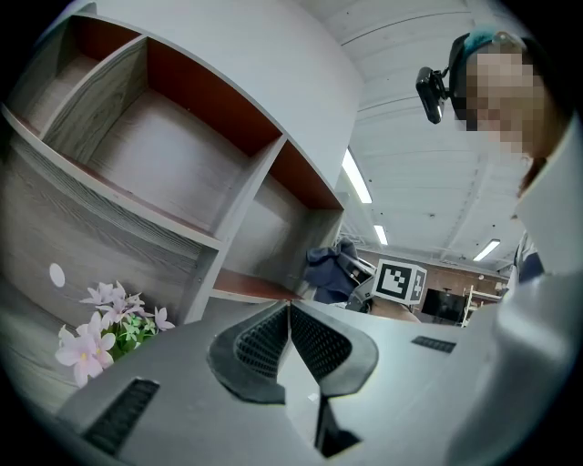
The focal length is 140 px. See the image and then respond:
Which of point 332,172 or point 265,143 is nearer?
point 265,143

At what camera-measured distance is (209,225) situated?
26.7 cm

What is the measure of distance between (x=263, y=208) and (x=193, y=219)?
0.559 ft

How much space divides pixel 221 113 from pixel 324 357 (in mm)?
350

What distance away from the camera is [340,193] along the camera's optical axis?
0.397 metres

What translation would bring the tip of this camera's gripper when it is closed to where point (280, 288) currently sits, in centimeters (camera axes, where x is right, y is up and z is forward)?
(-3.0, -9.4, 24.8)

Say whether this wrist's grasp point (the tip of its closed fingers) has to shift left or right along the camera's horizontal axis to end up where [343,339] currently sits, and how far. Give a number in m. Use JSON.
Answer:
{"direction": "right", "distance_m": 0.020}

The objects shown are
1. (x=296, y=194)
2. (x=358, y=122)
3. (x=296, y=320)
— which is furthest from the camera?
(x=358, y=122)

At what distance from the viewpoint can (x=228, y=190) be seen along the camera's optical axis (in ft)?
0.931

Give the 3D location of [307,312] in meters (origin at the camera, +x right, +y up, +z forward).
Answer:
(0.013, -0.053, 0.084)

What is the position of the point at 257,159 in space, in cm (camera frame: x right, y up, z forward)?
(-5.7, 13.8, 23.4)

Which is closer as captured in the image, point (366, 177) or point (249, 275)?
point (249, 275)

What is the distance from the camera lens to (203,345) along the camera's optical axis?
1.86 inches

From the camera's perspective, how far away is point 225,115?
192mm

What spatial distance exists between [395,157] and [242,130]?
2.236m

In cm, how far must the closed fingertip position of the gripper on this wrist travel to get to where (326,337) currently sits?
4.6

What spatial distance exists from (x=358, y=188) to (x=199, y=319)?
88.34 inches

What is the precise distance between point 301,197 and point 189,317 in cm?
38.5

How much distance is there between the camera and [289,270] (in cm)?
41.6

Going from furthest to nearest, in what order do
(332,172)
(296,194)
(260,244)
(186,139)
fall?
1. (332,172)
2. (296,194)
3. (260,244)
4. (186,139)

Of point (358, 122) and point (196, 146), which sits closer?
point (196, 146)

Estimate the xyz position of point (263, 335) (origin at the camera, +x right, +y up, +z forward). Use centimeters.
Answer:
(-1.6, -6.5, 7.5)

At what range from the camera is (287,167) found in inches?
11.50

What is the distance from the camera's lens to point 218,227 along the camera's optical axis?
21.5 cm

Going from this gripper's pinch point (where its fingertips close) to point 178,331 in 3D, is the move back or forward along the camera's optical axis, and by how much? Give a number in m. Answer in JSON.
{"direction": "back", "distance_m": 0.057}

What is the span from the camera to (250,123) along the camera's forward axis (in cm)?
20.0

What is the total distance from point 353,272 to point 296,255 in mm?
189
